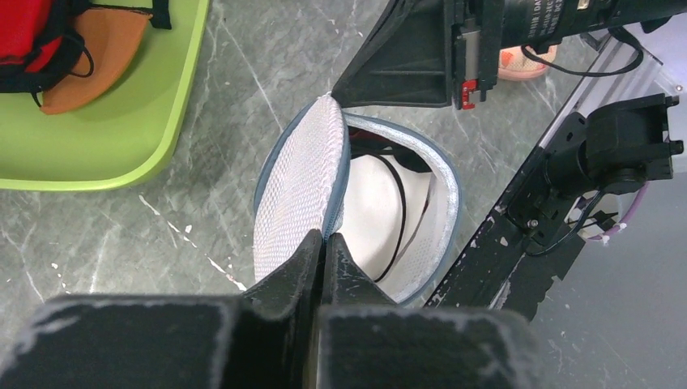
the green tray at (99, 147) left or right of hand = Left.
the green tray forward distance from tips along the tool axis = 7.6 in.
